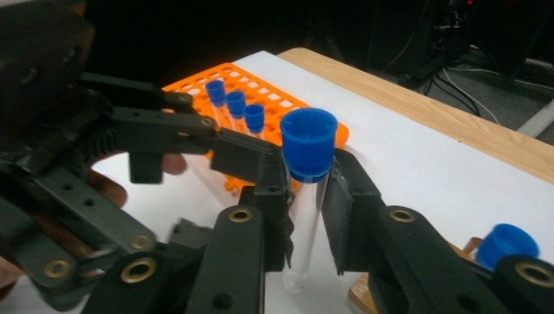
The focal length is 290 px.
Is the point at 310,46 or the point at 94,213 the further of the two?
the point at 310,46

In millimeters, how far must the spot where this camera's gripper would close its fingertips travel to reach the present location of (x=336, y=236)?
36

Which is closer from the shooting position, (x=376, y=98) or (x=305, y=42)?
(x=376, y=98)

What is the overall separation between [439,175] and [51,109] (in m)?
0.330

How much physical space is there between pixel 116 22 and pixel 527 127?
1.649 m

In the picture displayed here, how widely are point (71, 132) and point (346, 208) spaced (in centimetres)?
11.7

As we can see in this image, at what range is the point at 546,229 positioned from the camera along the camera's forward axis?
24.9cm

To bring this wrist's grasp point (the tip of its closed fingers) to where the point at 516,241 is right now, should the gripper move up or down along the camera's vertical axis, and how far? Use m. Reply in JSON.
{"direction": "down", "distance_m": 0.027}

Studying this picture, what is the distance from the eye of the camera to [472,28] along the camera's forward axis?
65.61 inches

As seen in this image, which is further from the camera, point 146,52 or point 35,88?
point 146,52

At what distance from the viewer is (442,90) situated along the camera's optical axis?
61.95 inches

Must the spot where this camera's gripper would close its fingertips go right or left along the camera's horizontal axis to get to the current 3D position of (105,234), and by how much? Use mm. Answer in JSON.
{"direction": "left", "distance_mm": 62}

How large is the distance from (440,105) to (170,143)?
425 mm

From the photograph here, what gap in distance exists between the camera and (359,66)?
1585 mm

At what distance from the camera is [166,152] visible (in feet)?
0.476

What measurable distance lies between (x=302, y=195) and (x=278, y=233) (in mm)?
14

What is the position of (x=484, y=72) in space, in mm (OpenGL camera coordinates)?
(1235, 498, -1675)

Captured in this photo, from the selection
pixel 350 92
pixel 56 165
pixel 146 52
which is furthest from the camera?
pixel 146 52

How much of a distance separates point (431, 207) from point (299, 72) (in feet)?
1.038

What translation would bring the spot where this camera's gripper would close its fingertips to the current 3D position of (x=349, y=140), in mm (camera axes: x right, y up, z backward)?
(83, 26, -244)

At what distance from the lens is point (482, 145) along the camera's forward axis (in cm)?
36.0

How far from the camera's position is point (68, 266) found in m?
0.084

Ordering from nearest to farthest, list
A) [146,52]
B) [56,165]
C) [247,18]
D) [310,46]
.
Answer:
[56,165]
[146,52]
[247,18]
[310,46]

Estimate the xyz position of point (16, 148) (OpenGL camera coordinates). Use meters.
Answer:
(-0.095, 0.003, -0.103)

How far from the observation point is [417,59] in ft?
4.738

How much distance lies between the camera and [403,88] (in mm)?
472

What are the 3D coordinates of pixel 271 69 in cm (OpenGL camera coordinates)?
(-0.9, 15.6, -51.2)
